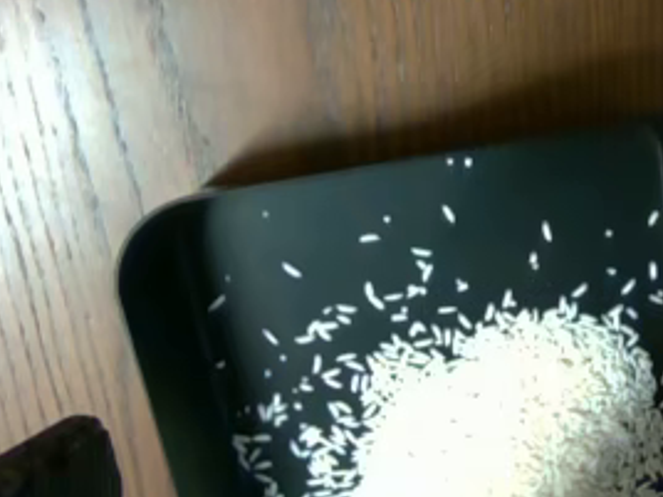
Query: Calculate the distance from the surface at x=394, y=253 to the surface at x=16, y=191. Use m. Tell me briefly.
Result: Roughly 0.122 m in a straight line.
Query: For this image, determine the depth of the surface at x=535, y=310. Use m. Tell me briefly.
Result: The camera is 0.284 m from the surface at x=535, y=310.
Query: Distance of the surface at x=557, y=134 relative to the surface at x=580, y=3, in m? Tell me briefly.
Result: About 0.044 m.
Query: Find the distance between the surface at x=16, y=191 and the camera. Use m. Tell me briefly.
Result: About 0.274 m from the camera.
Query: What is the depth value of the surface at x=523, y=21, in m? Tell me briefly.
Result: About 0.253 m.
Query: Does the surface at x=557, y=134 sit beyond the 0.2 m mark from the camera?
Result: Yes
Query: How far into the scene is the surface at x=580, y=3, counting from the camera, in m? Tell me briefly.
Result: Close to 0.251 m.
